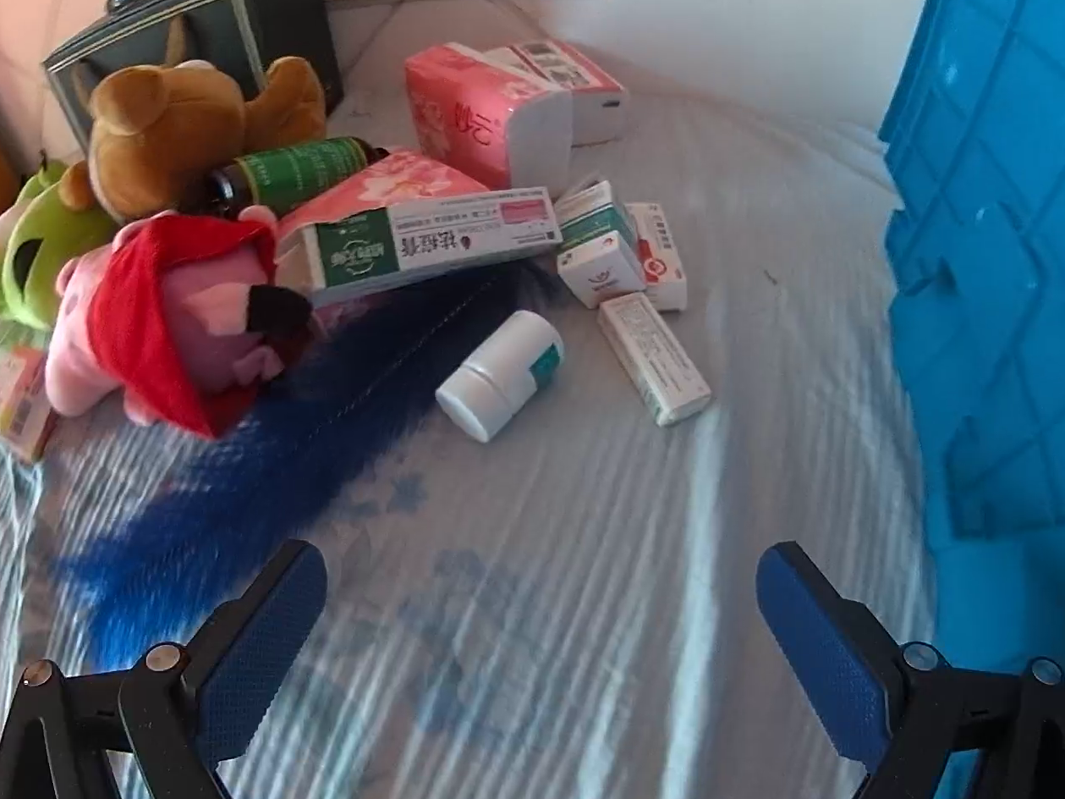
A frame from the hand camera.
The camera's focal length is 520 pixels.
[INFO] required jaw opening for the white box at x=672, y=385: 2.9 centimetres.
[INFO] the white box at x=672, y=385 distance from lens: 23.6 centimetres.
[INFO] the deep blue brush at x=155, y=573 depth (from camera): 17.8 centimetres.
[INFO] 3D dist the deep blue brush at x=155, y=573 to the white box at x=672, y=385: 25.6 centimetres.
